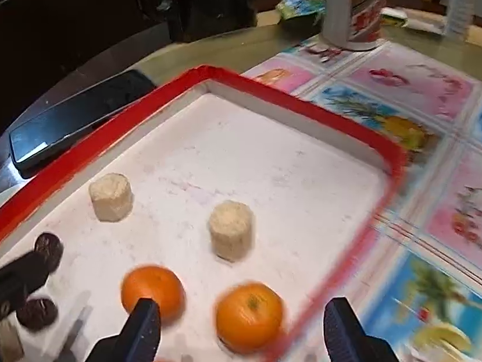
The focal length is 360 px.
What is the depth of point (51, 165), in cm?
23.9
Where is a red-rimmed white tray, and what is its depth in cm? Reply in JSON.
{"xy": [213, 136], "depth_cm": 28.9}
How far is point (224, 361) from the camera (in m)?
0.178
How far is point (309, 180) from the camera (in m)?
0.253
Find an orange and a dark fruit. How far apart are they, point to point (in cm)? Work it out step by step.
Orange: at (249, 315), depth ≈ 16.4 cm
Dark fruit: at (35, 315), depth ≈ 18.2 cm
Difference in the image plane ≈ 12.7 cm
Depth difference = 18.2 − 16.4 = 1.8 cm
Straight-line distance = √(difference in the image plane² + depth difference²) = √(12.7² + 1.8²) = 12.8 cm
